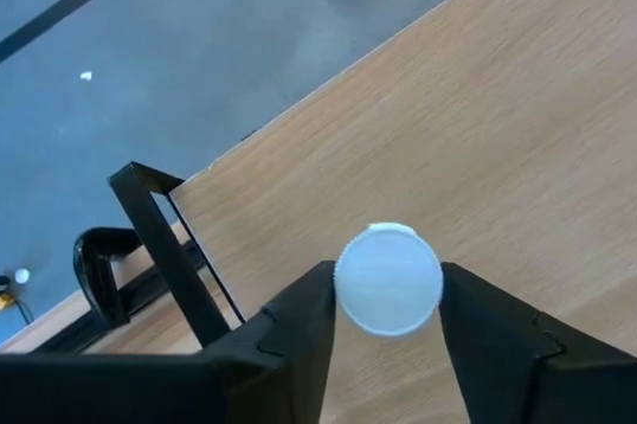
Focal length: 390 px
### Measured side to side, is the white cap at x=388, y=274 larger than 6 cm?
No.

### Estimate depth: the white cap at x=388, y=274. (in centimetres) Reply in plain English.
Around 8.9 cm.

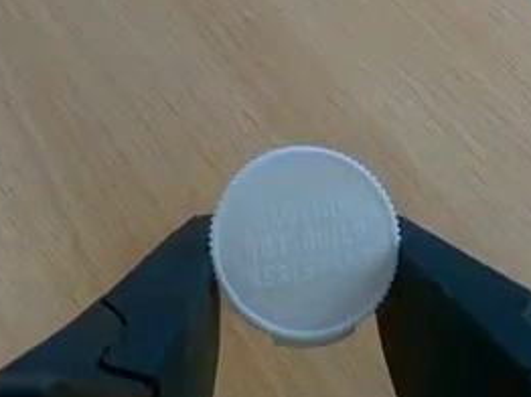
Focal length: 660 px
### Estimate depth: the white cap. (in centimetres) Reply in plain English.
Around 9.0 cm.

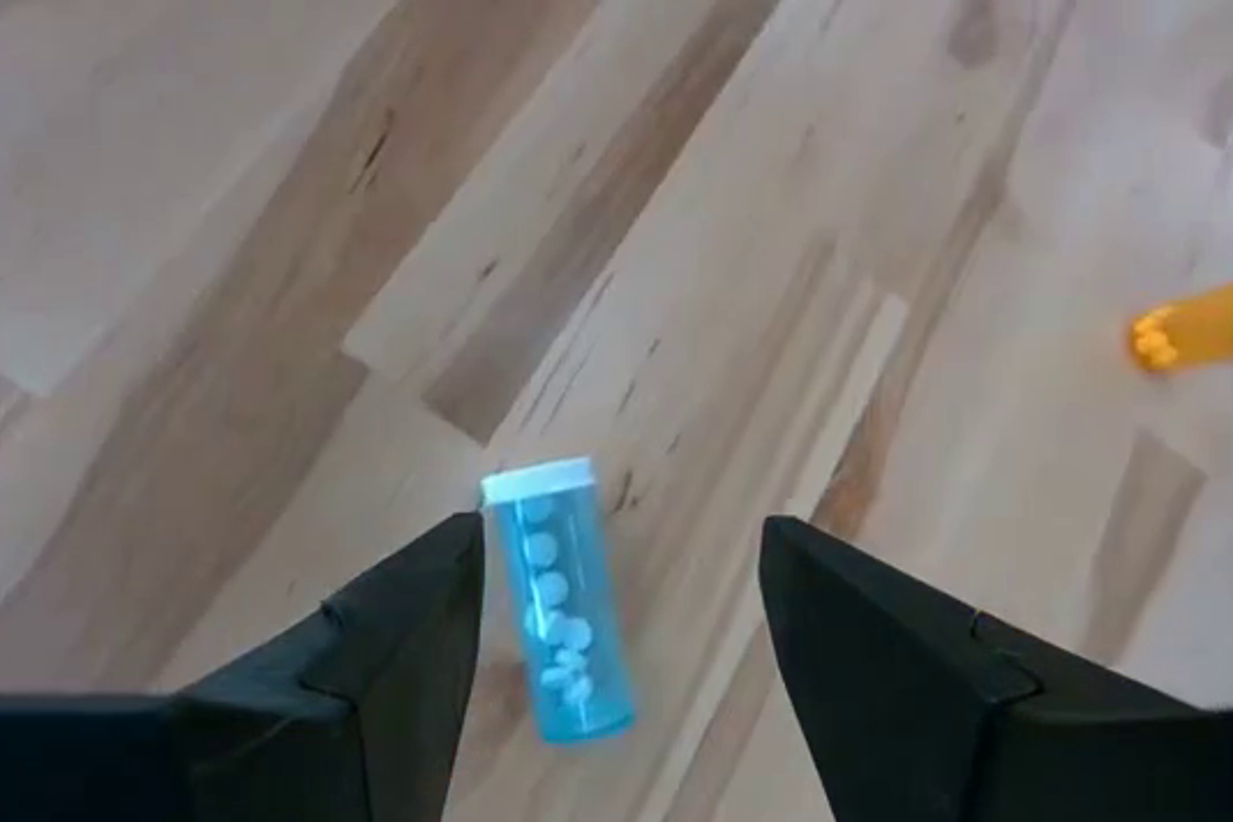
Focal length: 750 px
### Estimate depth: the light blue bottle. (in centimetres) Reply in plain English.
Around 18.3 cm.

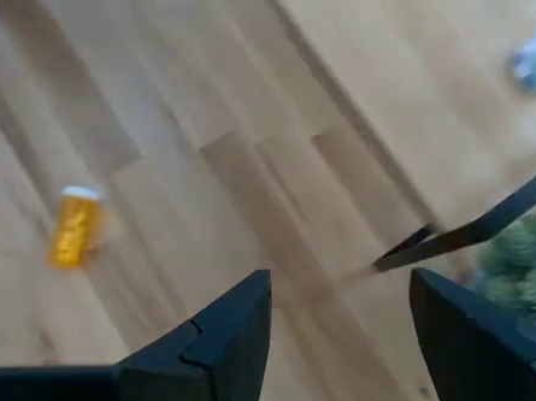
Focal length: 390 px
### Estimate depth: the orange bottle. (in centimetres) Reply in plain English.
Around 30.9 cm.

